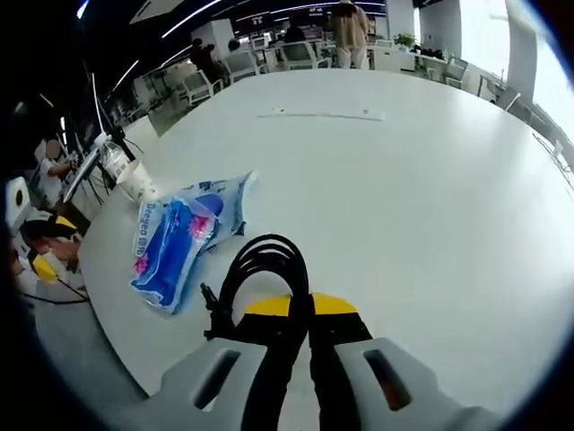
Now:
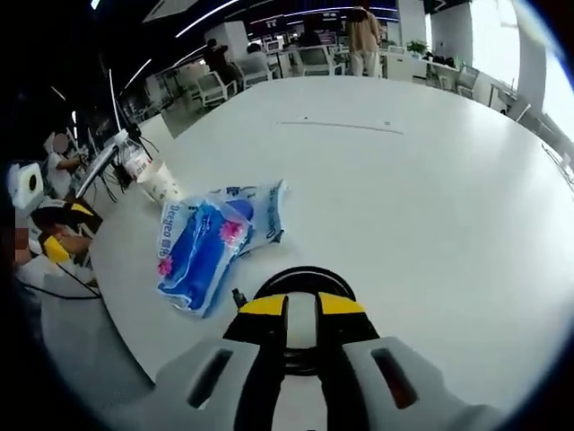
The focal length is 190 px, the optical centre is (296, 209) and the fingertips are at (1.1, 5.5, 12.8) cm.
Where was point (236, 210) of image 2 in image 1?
[203, 205]
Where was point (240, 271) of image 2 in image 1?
[208, 265]
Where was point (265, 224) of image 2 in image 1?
[232, 218]
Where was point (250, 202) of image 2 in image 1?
[220, 196]
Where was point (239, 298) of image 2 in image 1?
[206, 292]
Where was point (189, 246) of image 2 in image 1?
[159, 242]
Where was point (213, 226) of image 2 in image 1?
[182, 222]
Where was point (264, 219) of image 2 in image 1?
[231, 212]
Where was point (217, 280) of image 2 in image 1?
[185, 275]
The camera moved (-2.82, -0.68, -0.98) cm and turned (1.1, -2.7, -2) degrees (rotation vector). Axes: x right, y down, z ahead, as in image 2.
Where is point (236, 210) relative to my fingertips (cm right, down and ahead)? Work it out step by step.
Match in image 1: (203, 205)
Lens distortion: too large to triangulate
Depth: about 21.9 cm
Right of the camera: about -7.1 cm
Down from the camera: about 0.1 cm
Offset = (right, down, depth) - fingertips = (-7.1, 0.1, 21.9) - (1.1, 5.5, 12.8) = (-8.2, -5.4, 9.1) cm
Between the fingers? no
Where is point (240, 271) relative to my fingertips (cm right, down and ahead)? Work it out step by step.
Match in image 1: (208, 265)
Lens distortion: too large to triangulate
Depth: about 20.4 cm
Right of the camera: about -6.4 cm
Down from the camera: about 7.1 cm
Offset = (right, down, depth) - fingertips = (-6.4, 7.1, 20.4) - (1.1, 5.5, 12.8) = (-7.5, 1.6, 7.6) cm
Between the fingers? no
